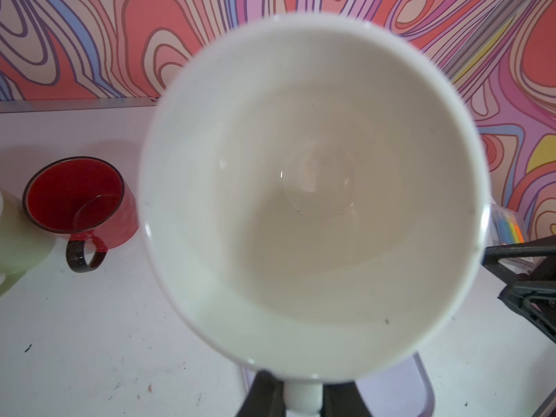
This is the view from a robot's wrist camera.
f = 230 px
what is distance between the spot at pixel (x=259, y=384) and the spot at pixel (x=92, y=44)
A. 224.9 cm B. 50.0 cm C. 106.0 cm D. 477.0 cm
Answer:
B
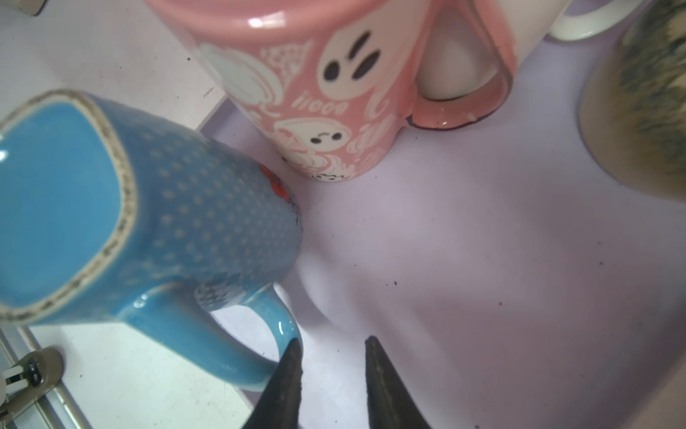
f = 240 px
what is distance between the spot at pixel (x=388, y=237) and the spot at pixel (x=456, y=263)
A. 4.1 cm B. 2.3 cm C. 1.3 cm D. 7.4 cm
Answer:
A
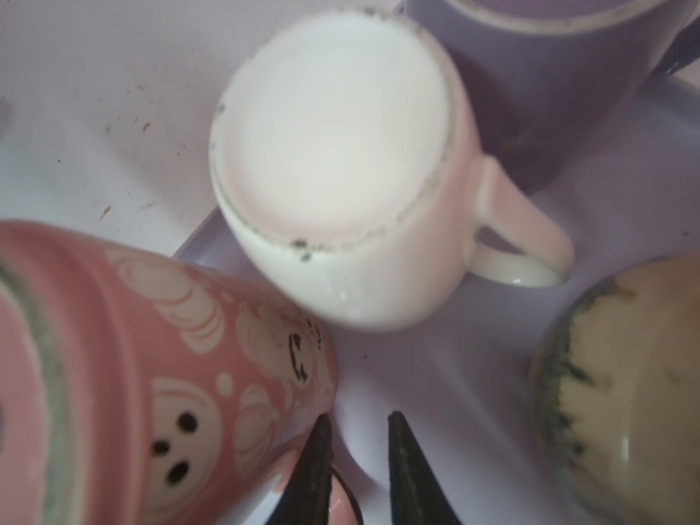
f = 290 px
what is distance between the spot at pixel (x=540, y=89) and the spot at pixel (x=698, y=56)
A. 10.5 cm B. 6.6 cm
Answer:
A
